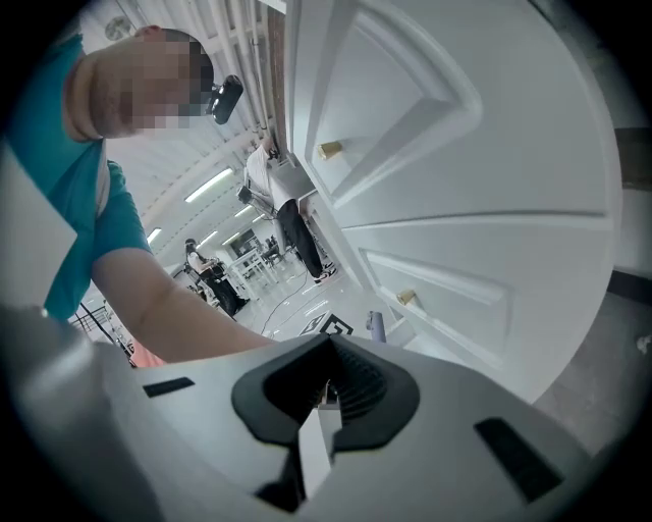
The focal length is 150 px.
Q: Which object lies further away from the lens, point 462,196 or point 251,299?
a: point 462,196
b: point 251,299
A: b
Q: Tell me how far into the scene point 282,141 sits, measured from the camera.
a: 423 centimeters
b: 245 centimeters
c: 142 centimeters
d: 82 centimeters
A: b
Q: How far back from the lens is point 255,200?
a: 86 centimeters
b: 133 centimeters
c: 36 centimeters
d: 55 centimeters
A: b
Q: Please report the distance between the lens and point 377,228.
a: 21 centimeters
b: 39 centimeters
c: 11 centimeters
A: a
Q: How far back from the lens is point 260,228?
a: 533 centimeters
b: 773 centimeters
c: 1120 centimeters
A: a
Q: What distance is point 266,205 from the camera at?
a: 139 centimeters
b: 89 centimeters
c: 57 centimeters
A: a
